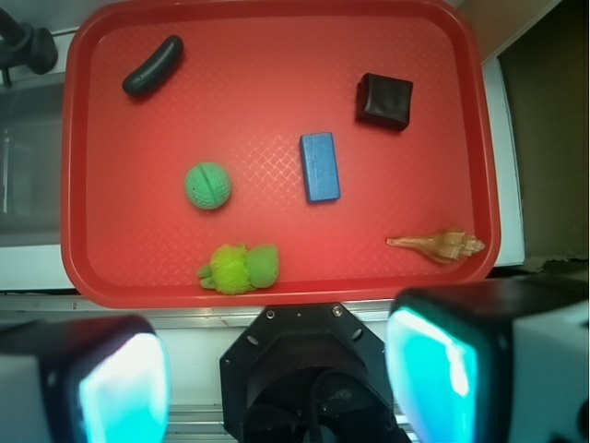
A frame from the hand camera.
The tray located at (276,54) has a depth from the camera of 30 cm.
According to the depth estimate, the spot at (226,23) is 30 cm from the camera.
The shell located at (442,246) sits 27 cm from the camera.
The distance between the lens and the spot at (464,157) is 30 cm.
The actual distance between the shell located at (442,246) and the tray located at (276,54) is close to 24 cm.
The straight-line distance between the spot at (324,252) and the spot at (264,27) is 23 cm.
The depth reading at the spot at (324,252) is 29 cm.
